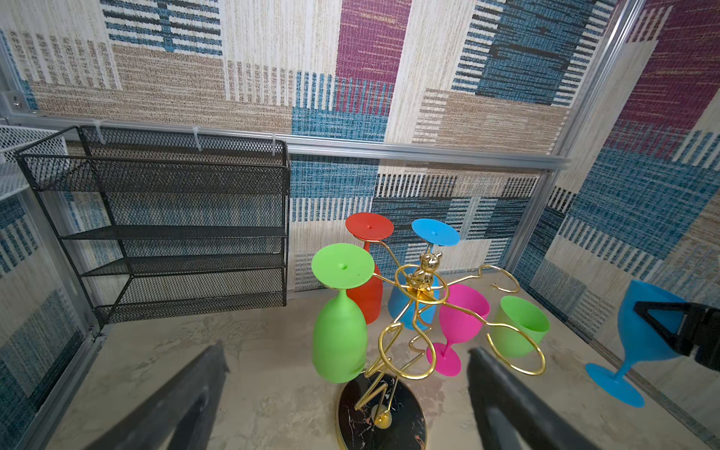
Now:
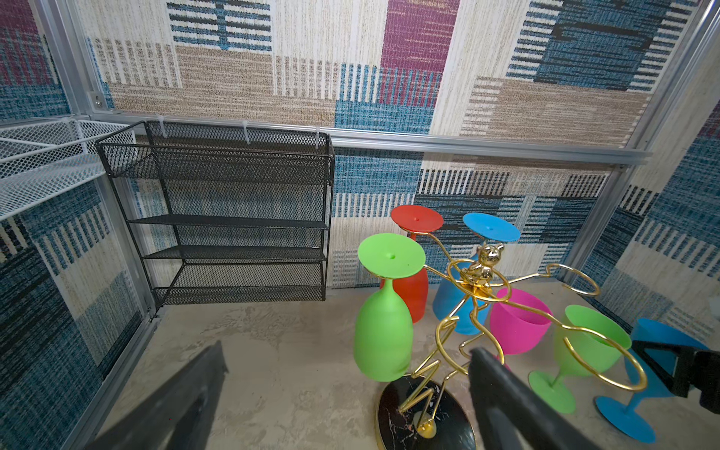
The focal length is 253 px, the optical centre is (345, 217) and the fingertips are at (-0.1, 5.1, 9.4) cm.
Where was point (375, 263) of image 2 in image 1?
[327, 274]
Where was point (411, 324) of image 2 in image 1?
[365, 327]
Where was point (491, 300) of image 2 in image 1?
[432, 303]
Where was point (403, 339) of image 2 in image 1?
[357, 342]
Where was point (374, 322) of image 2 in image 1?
[329, 328]
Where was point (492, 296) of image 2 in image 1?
[433, 299]
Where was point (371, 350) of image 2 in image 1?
[327, 354]
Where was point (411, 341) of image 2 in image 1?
[366, 342]
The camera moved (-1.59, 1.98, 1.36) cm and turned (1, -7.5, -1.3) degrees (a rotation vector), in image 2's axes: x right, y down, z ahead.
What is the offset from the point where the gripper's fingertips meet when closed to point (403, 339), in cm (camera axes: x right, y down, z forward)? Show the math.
In image 1: (357, 342)
Lens distortion: small
Corrected for the turn = (357, 342) rotated by (-1, 7.5, 1.3) degrees = (388, 350)
Disparity in x = 388 - 403 = -15 px
Pixels from centre = 388 - 345 = 43 px
Depth = (focal length * move right - pixels from centre * move ahead) / disparity = (253 * (-1.59) - 43 * 1.36) / (-15) = (-402.27 - 58.48) / (-15) = -460.75 / (-15) = 30.7 cm
Right of the camera ≈ 7.0 cm
Down from the camera ≈ 13.9 cm
Offset = (right, down, depth) - fingertips = (7.0, 13.9, 30.7) - (-0.1, 5.1, 9.4) = (7.1, 8.8, 21.3) cm
Between the fingers? no
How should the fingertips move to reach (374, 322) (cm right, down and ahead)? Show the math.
In image 1: (329, 328)
Lens distortion: small
Corrected for the turn = (329, 328) rotated by (-1, 7.5, 1.3) degrees = (360, 333)
Disparity in x = 360 - 374 = -14 px
Pixels from centre = 360 - 345 = 15 px
Depth = (focal length * move right - pixels from centre * move ahead) / disparity = (253 * (-1.59) - 15 * 1.36) / (-14) = (-402.27 - 20.4) / (-14) = -422.67 / (-14) = 30.2 cm
Right of the camera ≈ 3.4 cm
Down from the camera ≈ 11.7 cm
Offset = (right, down, depth) - fingertips = (3.4, 11.7, 30.2) - (-0.1, 5.1, 9.4) = (3.5, 6.6, 20.8) cm
Between the fingers? no
